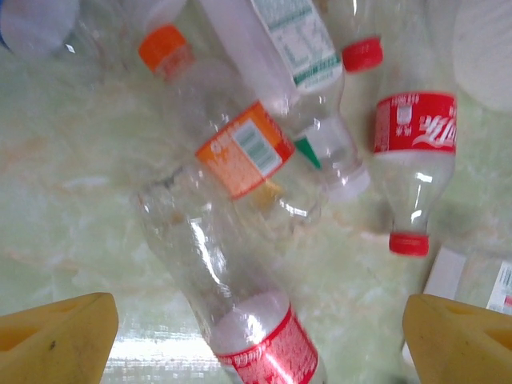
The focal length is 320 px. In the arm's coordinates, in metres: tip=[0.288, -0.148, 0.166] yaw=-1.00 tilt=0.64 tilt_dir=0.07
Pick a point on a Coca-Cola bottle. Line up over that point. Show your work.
Coca-Cola bottle: pixel (417, 107)
Going straight down, the gripper lands at: (194, 238)
Offset right in the image ≈ 0.156 m
Offset up in the image ≈ 0.099 m
Image right, in the arm's axes = (cos(yaw), sin(yaw)) = (cos(-1.00), sin(-1.00)) = (0.540, -0.841)
Image up, in the arm's axes = (-sin(yaw), cos(yaw)) = (0.841, 0.540)
Move = offset right × image right + offset up × image up = 0.156 × (0.540, -0.841) + 0.099 × (0.841, 0.540) = (0.167, -0.078) m
Target = tip + move = (0.288, -0.148) + (0.167, -0.078) = (0.455, -0.226) m
Distance to move = √(0.167² + (-0.078)²) = 0.184 m
Lined up before moving (within 0.02 m)? 0.184 ≥ 0.02, so no
